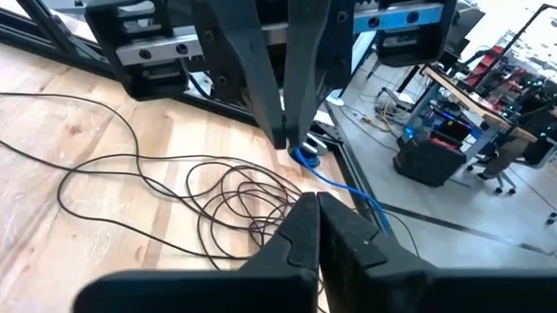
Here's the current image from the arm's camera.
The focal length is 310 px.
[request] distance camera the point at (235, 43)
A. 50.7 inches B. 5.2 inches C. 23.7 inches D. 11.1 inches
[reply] B. 5.2 inches
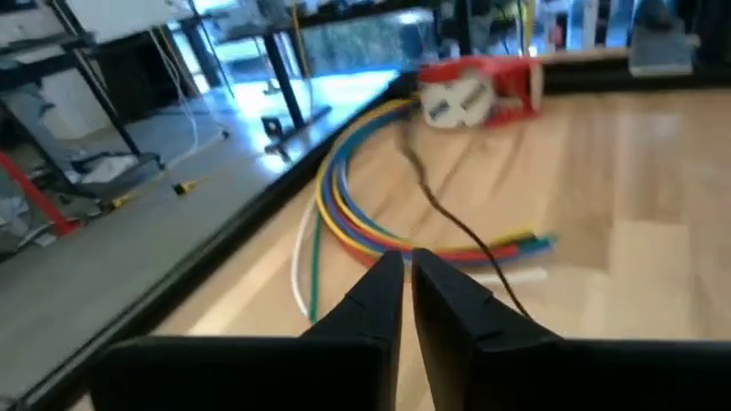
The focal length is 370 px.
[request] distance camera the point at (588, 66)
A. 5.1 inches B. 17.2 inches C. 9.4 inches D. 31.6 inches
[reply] B. 17.2 inches
